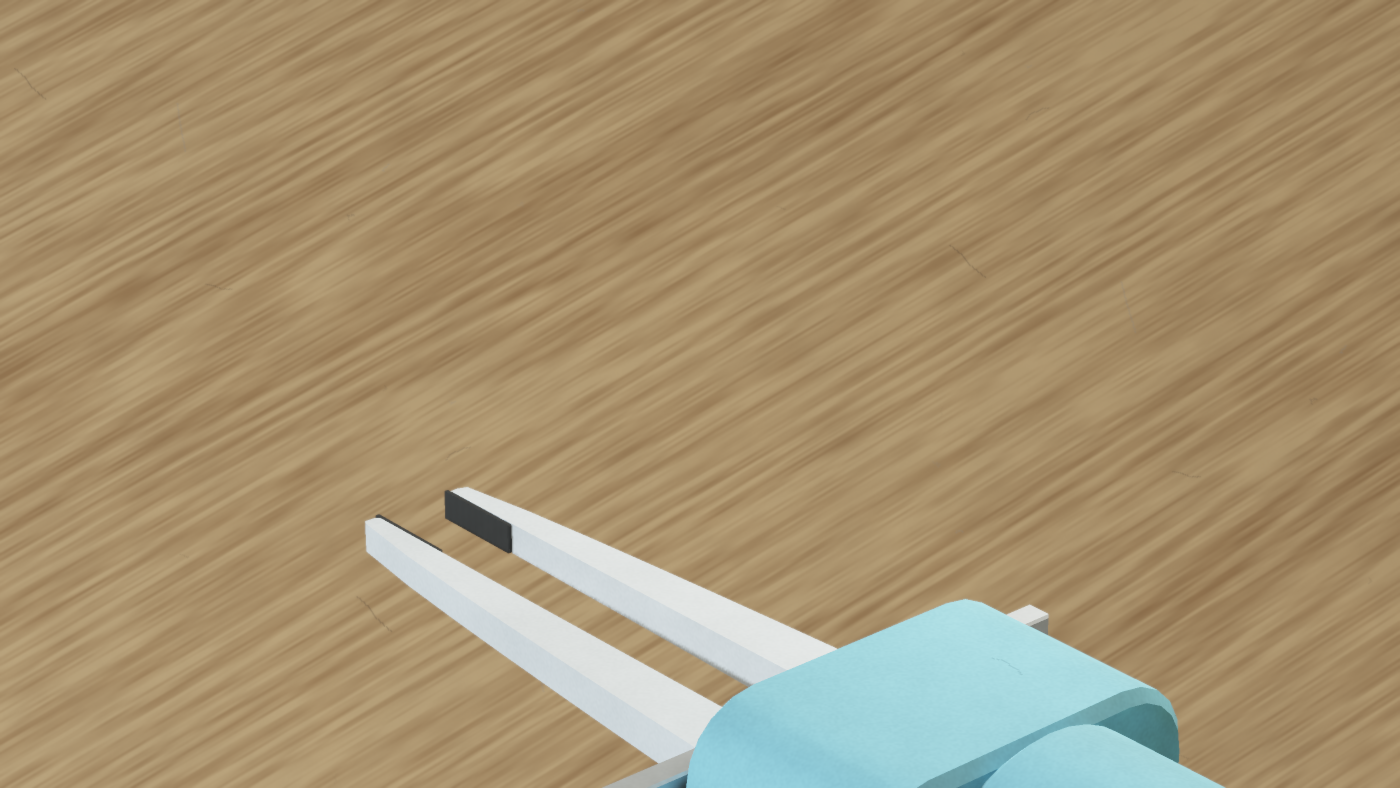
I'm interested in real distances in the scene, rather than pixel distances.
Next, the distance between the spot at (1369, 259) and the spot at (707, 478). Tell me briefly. Straight line: 1.2 feet.
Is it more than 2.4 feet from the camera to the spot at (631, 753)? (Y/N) Y
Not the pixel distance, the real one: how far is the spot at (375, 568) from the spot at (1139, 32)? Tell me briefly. Close to 1.7 feet.
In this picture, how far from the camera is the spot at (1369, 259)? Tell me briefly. 6.3 feet or so.
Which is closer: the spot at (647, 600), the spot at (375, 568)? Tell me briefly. The spot at (647, 600), by the look of it.
